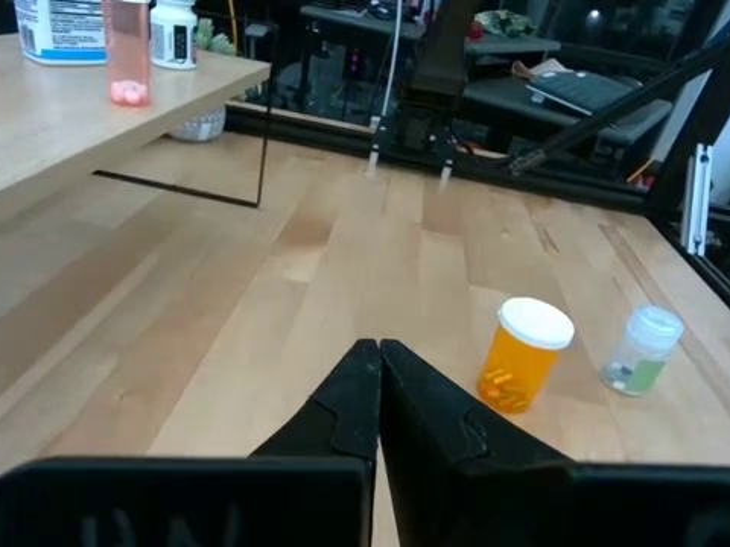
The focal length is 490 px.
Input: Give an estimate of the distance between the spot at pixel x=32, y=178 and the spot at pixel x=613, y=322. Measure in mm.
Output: 482
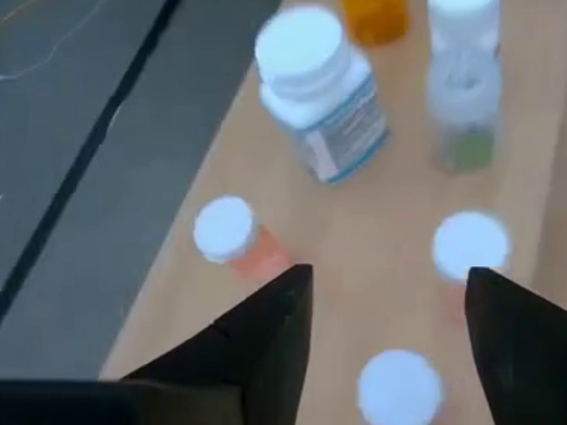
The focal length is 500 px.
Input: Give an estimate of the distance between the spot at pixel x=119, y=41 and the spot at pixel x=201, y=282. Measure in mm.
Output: 1529
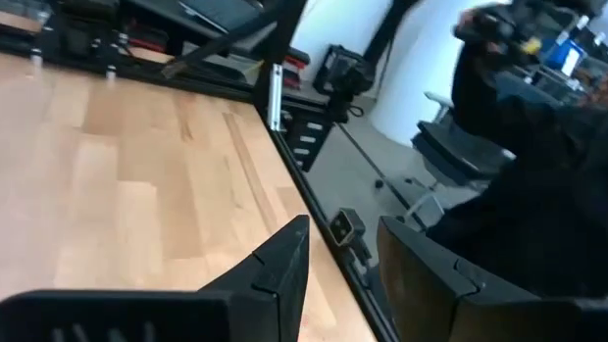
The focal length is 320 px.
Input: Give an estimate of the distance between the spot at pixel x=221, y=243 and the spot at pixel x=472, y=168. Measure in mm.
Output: 1306
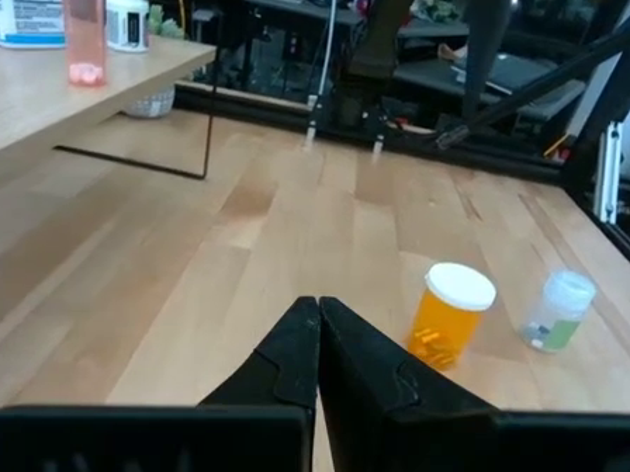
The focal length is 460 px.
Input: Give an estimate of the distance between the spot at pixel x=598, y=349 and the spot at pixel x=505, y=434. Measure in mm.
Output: 459
